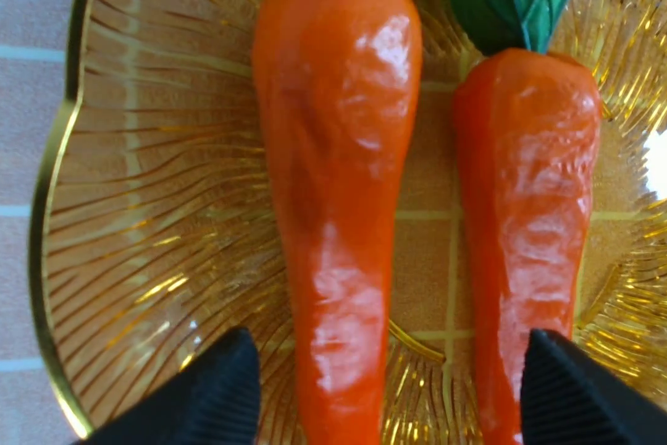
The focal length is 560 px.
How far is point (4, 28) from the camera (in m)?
0.14
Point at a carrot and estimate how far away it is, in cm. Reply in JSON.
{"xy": [528, 99], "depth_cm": 14.5}
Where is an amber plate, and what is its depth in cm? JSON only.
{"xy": [157, 274], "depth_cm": 15.4}
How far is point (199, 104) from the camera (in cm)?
15.0
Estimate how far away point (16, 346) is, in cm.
14.8
